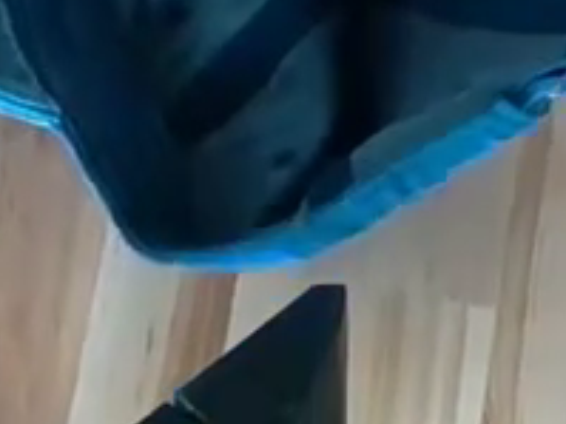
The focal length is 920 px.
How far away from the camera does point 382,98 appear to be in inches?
12.03

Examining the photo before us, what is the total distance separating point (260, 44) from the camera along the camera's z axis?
0.308 m

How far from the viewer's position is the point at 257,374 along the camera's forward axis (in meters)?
0.083

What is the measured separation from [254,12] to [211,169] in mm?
55

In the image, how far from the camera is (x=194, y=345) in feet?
1.021

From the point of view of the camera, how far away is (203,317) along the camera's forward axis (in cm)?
31.2

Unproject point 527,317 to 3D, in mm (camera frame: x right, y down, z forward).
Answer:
(85, 36, 313)

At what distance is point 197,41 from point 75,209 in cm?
6.8

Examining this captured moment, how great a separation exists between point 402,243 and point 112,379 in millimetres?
105

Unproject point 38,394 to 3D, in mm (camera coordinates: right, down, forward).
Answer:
(-76, 58, 309)

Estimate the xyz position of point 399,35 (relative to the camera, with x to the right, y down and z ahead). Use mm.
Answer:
(40, -60, 311)

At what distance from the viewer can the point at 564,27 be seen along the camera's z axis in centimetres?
28.8

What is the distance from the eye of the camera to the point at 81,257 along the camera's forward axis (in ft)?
1.029

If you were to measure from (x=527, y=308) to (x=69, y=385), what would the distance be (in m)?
0.154

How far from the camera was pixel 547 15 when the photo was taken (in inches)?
11.48

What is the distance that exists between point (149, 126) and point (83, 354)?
7.7cm

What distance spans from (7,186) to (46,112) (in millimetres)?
63

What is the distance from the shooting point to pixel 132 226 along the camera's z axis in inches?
9.69
